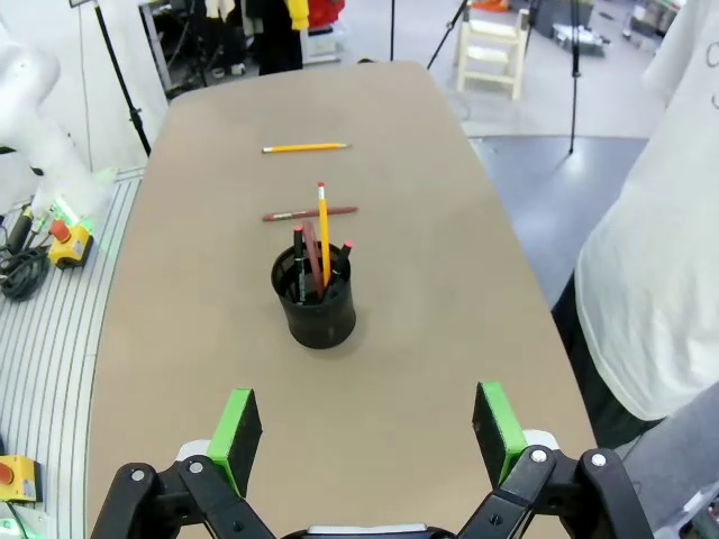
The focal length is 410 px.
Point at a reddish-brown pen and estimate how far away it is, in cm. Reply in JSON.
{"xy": [285, 216], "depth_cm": 59.1}
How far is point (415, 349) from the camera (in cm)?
46.8
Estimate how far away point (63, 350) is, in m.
0.62
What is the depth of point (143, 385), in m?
0.45
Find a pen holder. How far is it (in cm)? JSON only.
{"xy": [320, 322], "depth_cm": 41.9}
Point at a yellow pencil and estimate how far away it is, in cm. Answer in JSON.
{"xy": [326, 238], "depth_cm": 41.8}
